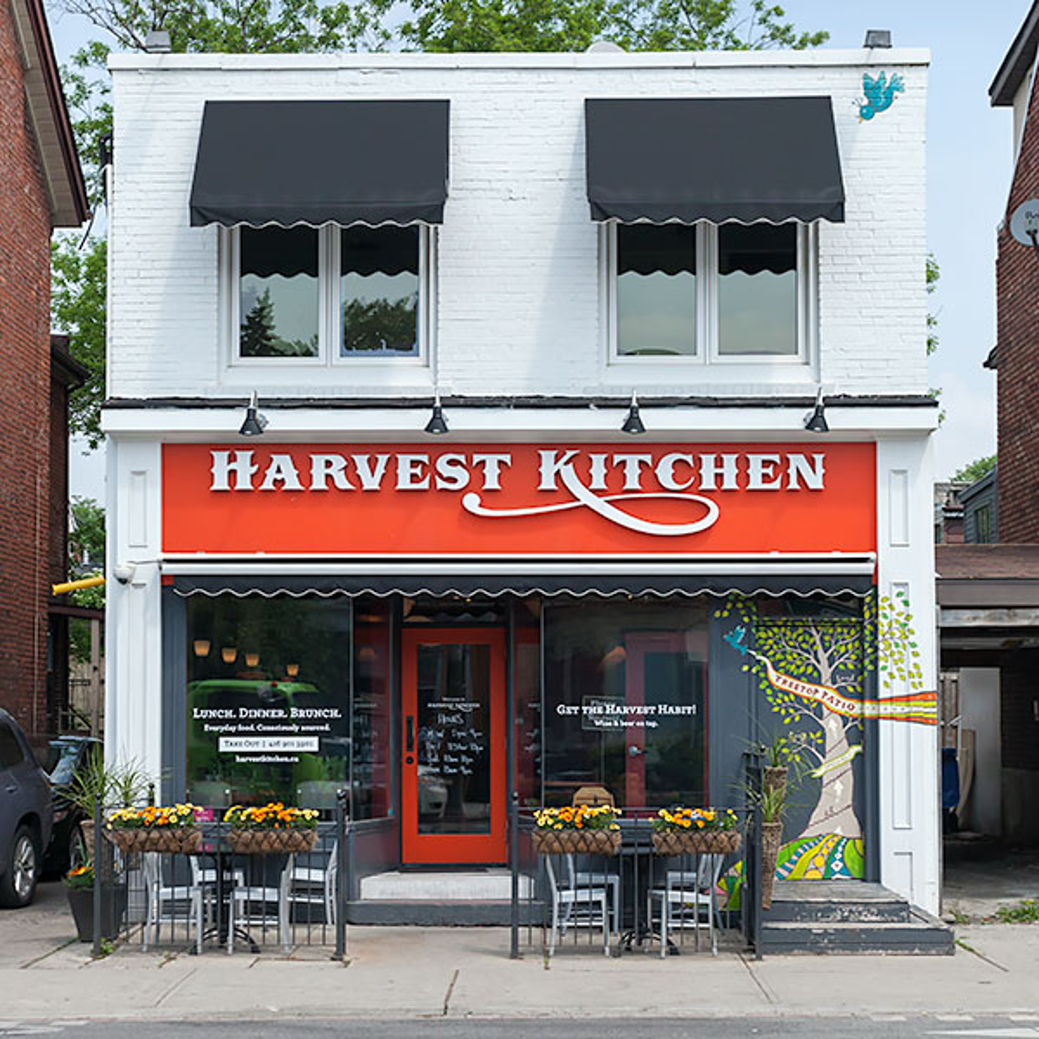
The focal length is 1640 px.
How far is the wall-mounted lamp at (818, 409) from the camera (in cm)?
1378.9
